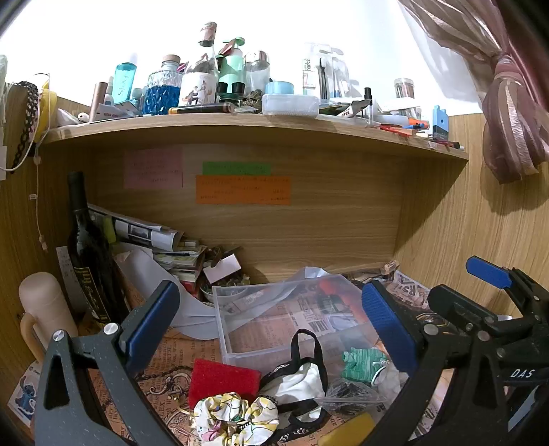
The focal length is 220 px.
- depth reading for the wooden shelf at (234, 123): 22.3 centimeters.
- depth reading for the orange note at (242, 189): 45.7 centimeters.
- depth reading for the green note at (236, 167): 44.2 centimeters.
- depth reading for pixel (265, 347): 31.3 centimeters.
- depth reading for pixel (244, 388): 18.6 centimeters.
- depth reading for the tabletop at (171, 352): 27.4 centimeters.
